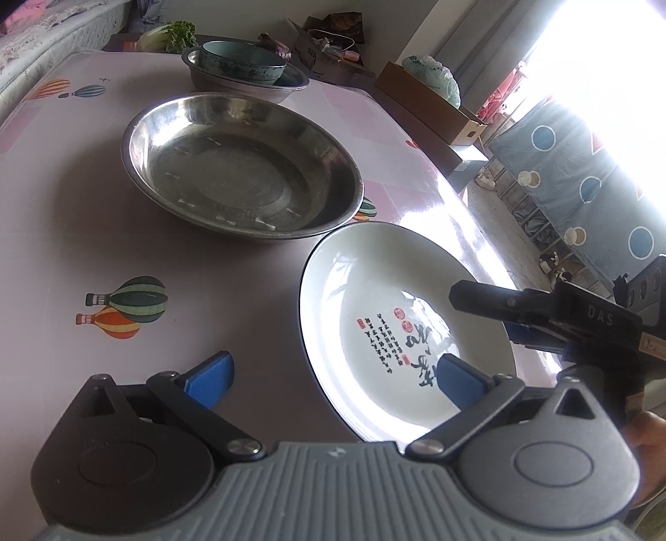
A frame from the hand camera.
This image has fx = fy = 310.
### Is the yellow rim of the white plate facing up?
The rim of the white plate is dark, not yellow.

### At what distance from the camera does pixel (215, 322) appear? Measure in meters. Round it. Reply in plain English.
Pixel (215, 322) sits 0.17 meters from the camera.

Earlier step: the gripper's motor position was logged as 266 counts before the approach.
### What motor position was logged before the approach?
The logged motor position was 266 counts.

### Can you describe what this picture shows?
An open gripper is at a table with a pale cloth printed with hot-air balloons, holding a white plate, metal basins and a patterned bowl, with leafy greens and cardboard boxes in the background.

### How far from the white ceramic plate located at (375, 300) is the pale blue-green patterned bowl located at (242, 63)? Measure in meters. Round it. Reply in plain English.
The 3D distance between the pale blue-green patterned bowl located at (242, 63) and the white ceramic plate located at (375, 300) comes to 0.30 meters.

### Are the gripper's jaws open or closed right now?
They are open.

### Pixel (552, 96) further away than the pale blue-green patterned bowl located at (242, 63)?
yep

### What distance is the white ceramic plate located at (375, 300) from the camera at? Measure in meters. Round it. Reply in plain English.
The white ceramic plate located at (375, 300) has a depth from the camera of 0.21 meters.

